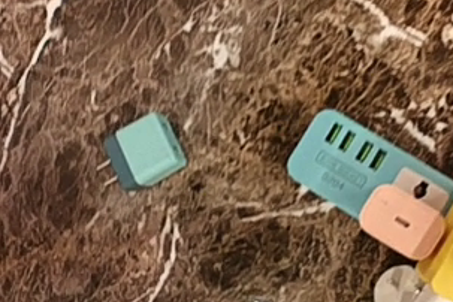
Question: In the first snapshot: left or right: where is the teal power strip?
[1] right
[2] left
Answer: [1] right

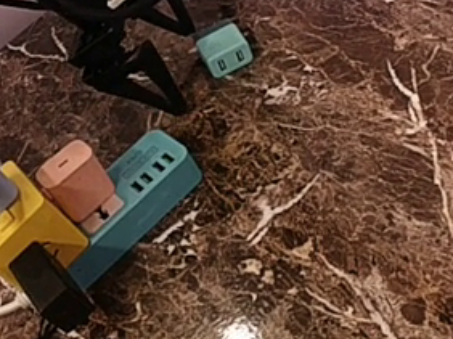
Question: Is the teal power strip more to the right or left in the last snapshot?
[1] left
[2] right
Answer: [1] left

